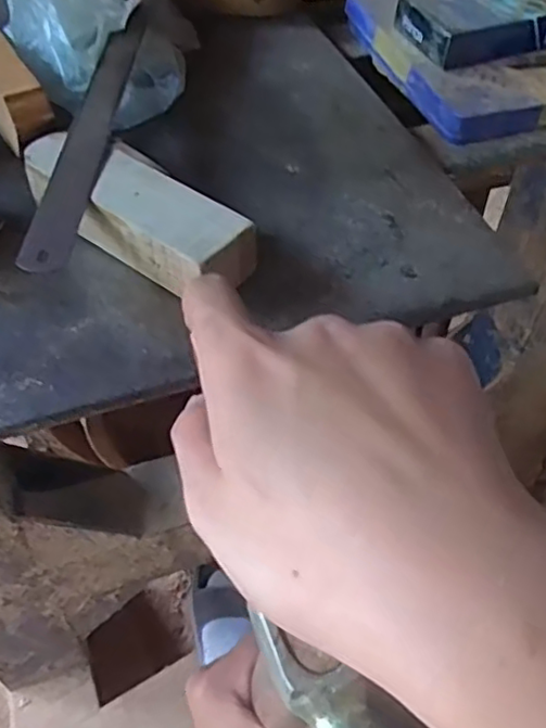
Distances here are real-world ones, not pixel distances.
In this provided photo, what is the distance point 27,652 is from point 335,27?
723 millimetres

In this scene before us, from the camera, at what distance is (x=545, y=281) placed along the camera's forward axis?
63.9cm

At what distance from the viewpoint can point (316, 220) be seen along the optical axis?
0.360 m

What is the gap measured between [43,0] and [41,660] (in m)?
0.711

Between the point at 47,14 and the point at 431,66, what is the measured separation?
0.767 ft

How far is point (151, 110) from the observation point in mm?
419

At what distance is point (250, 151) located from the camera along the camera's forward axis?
40.3 centimetres

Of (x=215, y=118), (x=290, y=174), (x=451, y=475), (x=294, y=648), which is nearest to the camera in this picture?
(x=451, y=475)

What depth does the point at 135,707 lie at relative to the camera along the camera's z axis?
0.791 metres

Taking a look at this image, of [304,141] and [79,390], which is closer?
[79,390]

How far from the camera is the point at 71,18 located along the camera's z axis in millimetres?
423

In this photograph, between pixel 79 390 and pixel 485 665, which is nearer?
pixel 485 665

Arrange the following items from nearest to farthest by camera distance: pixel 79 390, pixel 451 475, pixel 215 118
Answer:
pixel 451 475, pixel 79 390, pixel 215 118

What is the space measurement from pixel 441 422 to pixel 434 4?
372mm

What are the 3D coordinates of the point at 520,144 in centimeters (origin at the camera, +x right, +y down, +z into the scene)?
(15.2, -13.4, 42.6)

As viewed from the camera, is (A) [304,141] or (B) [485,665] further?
(A) [304,141]

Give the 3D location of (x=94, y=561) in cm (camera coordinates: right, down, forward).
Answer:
(-17.5, 19.5, 68.8)

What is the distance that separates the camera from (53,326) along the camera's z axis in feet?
1.003

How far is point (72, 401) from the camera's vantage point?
27.9 centimetres

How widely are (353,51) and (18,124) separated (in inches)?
10.07

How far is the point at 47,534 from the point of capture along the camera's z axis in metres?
0.629

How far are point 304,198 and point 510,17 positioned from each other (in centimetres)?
20.0

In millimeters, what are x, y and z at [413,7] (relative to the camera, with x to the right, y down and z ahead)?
(90, -229, 448)
